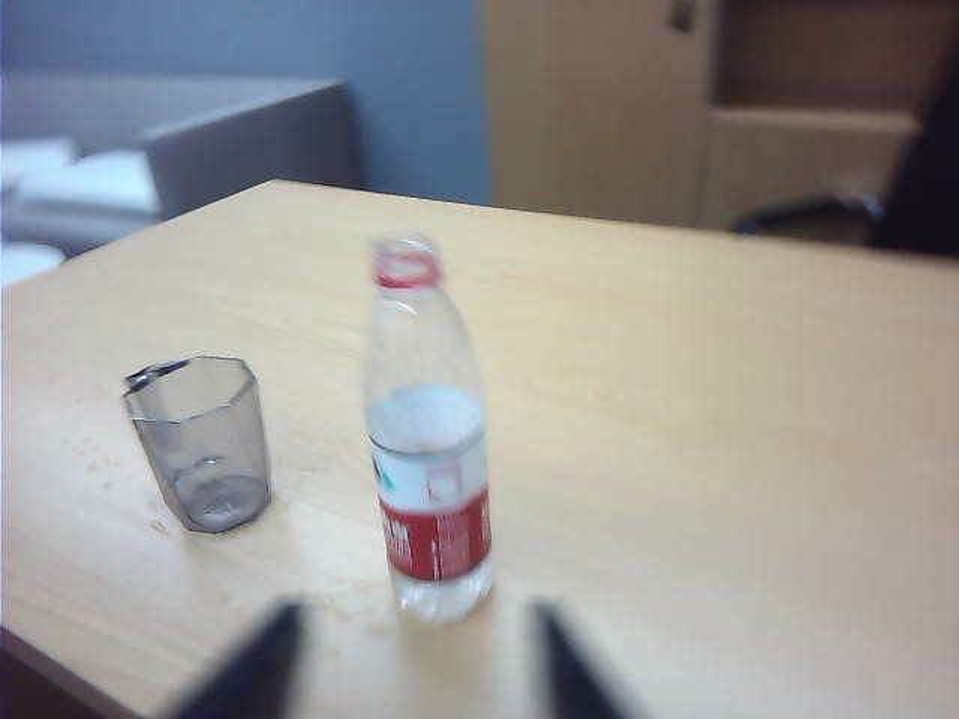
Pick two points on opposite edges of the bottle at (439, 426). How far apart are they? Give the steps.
True size ≈ 6.1 cm
Edge pixels: (368, 433), (485, 422)
Size in the image = √((485 - 368)² + (433 - 422)²) = 118 px
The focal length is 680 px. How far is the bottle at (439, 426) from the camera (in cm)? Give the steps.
Depth = focal length × true size / size in the image = 680 × 6.1 / 118 = 35.2 cm
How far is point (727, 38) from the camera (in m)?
1.49
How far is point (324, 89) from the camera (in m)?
2.15
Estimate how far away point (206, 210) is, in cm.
113.3
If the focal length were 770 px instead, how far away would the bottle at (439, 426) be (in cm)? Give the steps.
Depth = focal length × true size / size in the image = 770 × 6.1 / 118 = 39.8 cm
